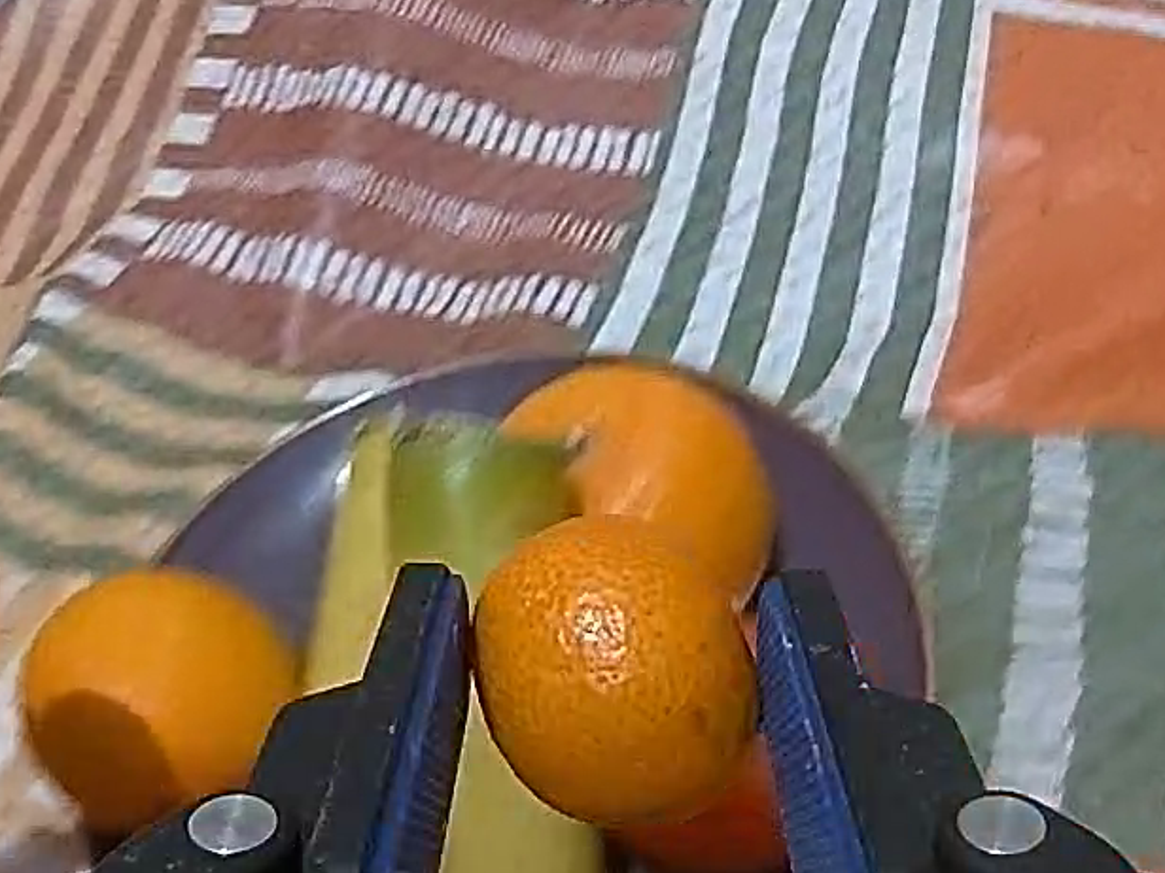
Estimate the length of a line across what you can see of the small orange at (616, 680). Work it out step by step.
Actual size ≈ 3.3 cm
Edges: (587, 517), (643, 824)
Size in the image = √((643 - 587)² + (824 - 517)²) = 312 px
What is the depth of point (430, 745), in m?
0.096
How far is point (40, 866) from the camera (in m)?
0.228
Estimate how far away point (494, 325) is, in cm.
35.7
